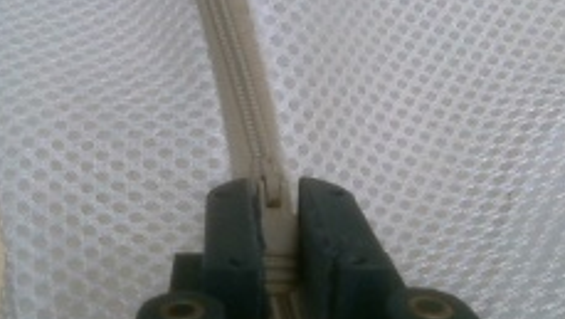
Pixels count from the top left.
Query: How far off is the zipper near (228, 50) from pixel (445, 33) in inches?
Result: about 2.6 inches
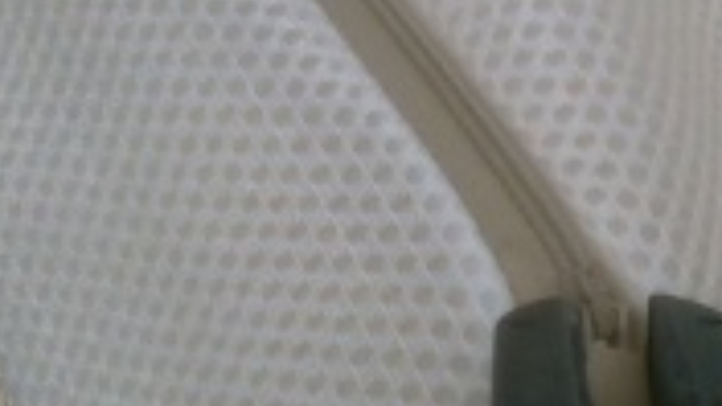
Query: How far off is the beige zipper near (445, 108) from pixel (338, 34) in inches?
Result: about 0.9 inches
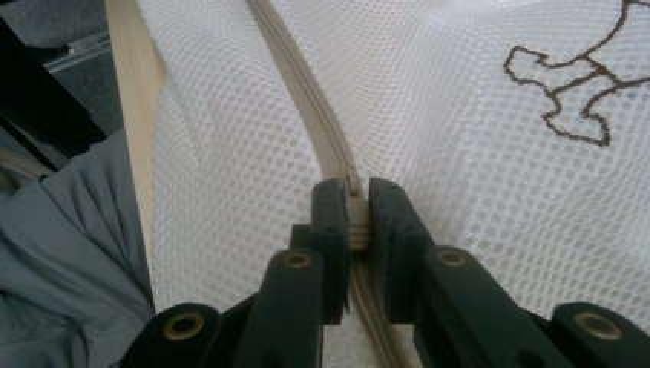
Query: How far off is the zipper near (307, 100) from pixel (356, 285) in inches?
Result: about 2.8 inches
